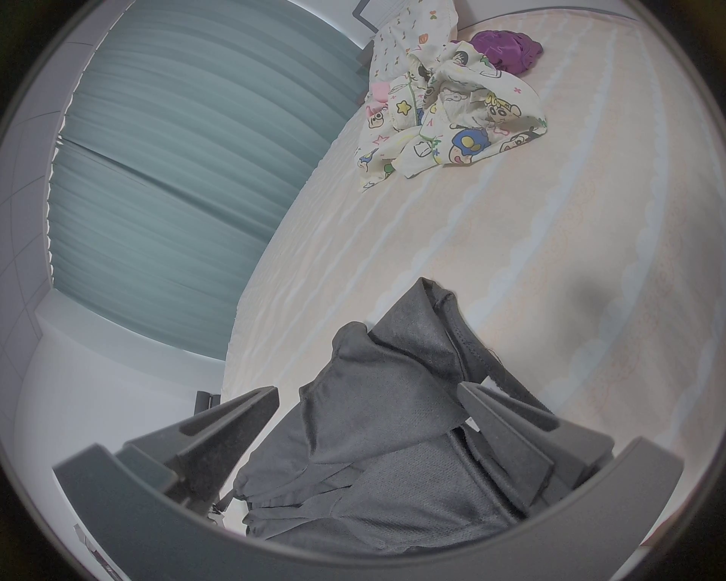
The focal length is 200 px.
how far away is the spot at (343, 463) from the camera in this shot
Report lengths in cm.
14.6 cm or so.

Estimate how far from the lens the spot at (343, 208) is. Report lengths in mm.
About 389 mm.

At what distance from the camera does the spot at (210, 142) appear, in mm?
The camera is 908 mm from the spot at (210, 142).

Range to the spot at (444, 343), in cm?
Maybe 13.1 cm.

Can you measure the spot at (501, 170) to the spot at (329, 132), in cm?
Around 147.7 cm.

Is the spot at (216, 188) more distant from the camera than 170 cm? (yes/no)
No

